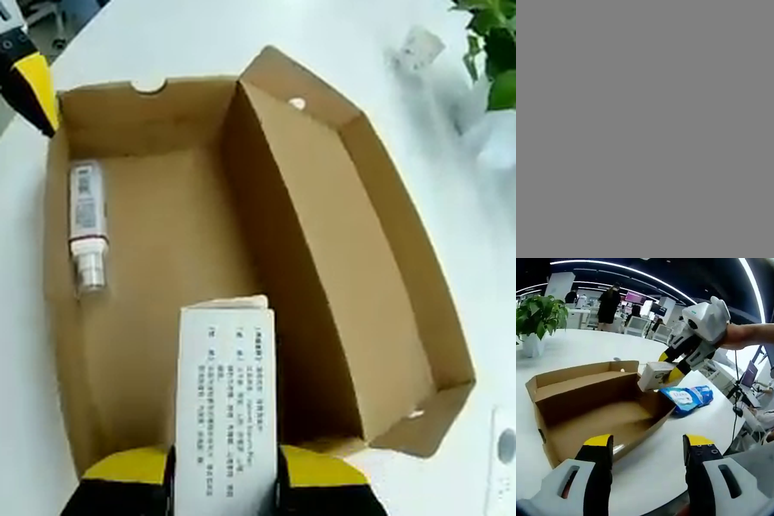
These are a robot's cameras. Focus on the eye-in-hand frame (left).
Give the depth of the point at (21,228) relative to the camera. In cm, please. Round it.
27 cm
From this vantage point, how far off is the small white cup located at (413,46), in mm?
527 mm
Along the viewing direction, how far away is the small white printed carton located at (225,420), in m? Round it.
0.09 m
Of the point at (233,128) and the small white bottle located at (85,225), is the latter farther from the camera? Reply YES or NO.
NO
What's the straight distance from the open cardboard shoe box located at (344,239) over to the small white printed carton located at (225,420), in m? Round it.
0.20 m
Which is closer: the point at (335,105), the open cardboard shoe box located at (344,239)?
the open cardboard shoe box located at (344,239)
